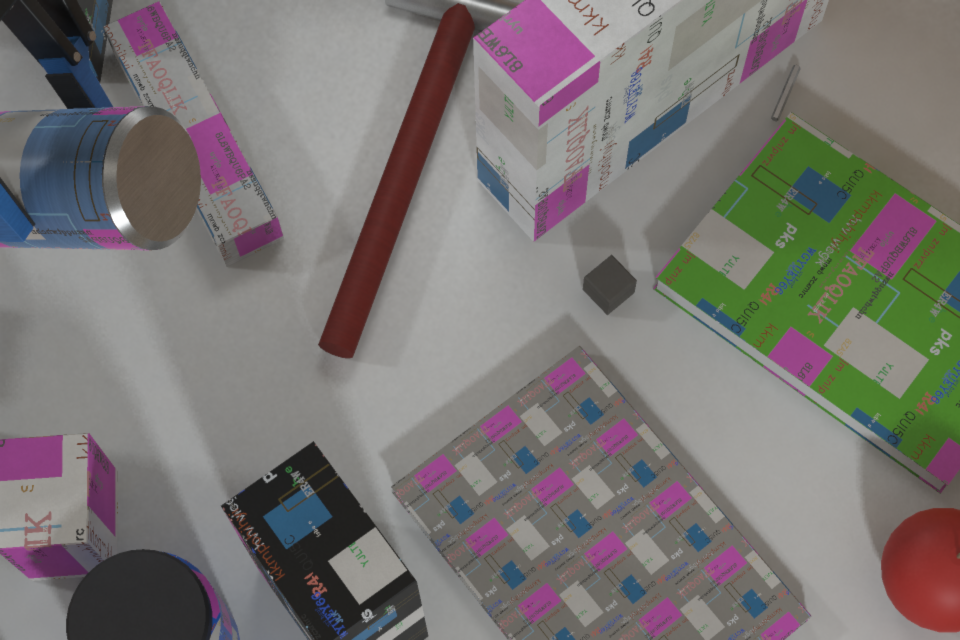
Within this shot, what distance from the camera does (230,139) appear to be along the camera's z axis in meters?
1.17

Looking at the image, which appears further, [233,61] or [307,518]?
[233,61]

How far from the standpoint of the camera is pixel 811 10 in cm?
120.7

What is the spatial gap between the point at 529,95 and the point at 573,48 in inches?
1.59

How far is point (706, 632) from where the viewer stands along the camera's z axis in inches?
42.16

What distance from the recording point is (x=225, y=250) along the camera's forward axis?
1.16m

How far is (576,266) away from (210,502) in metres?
0.29

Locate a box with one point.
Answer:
(220,154)

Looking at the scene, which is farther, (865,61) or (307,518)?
(865,61)

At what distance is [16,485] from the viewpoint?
1.04 m

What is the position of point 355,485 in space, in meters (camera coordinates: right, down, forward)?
(-0.081, 0.107, 1.123)

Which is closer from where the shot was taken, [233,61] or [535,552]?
[535,552]

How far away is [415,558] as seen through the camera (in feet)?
3.63

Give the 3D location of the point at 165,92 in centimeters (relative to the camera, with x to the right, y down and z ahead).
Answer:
(-21.5, -15.6, 118.5)

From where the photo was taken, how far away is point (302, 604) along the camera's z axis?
93.3cm

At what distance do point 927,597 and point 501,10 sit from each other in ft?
1.62

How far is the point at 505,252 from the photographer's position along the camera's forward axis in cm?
118.1

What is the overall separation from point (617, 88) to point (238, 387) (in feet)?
1.05
